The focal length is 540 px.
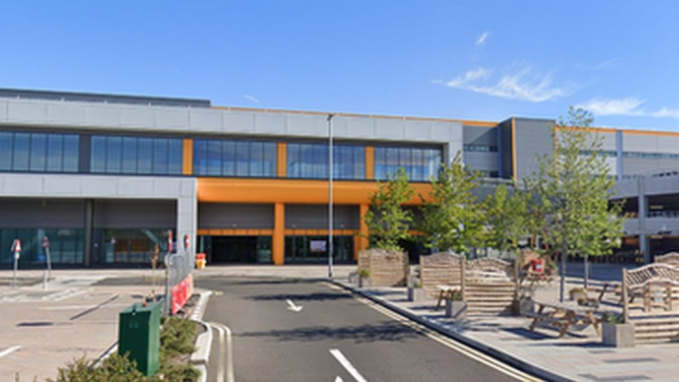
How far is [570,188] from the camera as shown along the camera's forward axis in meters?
18.9

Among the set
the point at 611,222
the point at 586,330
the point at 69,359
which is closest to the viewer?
the point at 69,359

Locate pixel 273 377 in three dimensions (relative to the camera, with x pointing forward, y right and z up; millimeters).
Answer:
(9406, -1156, -3245)

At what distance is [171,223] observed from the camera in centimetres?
4600

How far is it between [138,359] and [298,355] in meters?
3.56

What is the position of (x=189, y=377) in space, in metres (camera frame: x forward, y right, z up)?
(8.80, -2.44, -3.04)

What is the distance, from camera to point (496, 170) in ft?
218

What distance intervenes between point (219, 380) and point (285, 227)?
39.2 metres

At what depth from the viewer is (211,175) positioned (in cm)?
4400

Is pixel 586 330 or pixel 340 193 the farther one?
pixel 340 193

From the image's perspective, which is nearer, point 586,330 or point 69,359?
point 69,359

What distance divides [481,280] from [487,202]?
22.0 feet

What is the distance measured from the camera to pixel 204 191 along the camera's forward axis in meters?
44.0

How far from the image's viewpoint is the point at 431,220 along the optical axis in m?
22.1

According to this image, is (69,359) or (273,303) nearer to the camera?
(69,359)

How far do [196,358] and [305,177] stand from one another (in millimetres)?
35704

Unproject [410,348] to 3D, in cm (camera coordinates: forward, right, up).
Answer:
(1190, 155, -346)

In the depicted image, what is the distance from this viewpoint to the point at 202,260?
43875 millimetres

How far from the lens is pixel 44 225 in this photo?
4409 cm

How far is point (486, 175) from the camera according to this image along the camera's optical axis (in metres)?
66.6

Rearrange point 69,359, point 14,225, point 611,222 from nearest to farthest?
point 69,359
point 611,222
point 14,225

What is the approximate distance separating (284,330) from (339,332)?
146 cm

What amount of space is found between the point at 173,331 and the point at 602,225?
14107mm
